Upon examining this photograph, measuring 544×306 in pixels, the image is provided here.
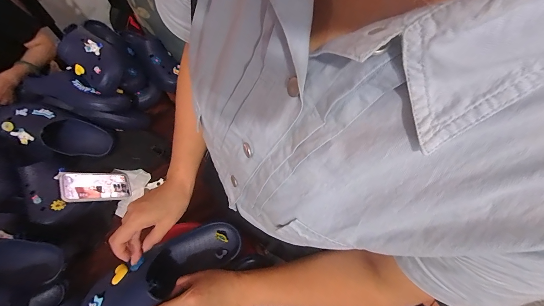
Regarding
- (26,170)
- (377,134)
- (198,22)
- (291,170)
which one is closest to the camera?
(377,134)

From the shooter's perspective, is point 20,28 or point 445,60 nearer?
point 445,60

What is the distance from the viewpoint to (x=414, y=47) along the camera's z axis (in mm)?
114

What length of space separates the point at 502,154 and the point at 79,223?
2.894 feet

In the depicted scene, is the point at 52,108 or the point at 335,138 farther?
the point at 52,108

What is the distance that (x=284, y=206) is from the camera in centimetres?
23.2

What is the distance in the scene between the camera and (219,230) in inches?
18.85

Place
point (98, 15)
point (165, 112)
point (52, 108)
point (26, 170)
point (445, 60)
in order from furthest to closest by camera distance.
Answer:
point (98, 15)
point (165, 112)
point (52, 108)
point (26, 170)
point (445, 60)

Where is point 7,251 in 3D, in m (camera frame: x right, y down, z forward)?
(-0.533, 0.198, 0.505)

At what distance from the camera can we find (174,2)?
0.29 metres

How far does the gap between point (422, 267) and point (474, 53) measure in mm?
202

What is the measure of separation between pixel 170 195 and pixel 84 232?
1.648ft

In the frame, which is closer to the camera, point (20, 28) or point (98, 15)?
point (20, 28)

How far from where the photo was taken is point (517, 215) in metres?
0.14

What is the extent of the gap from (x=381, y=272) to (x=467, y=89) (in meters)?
0.27

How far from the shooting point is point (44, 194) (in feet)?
2.03

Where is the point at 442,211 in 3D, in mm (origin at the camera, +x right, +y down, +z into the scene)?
(108, 37, 159)

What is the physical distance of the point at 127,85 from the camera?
2.633 ft

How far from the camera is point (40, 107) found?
2.260 feet

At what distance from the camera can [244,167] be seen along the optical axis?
0.26m

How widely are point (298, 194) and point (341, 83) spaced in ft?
0.33

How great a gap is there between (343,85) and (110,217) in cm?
82.7

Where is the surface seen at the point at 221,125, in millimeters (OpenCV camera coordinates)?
(-51, -27, 252)
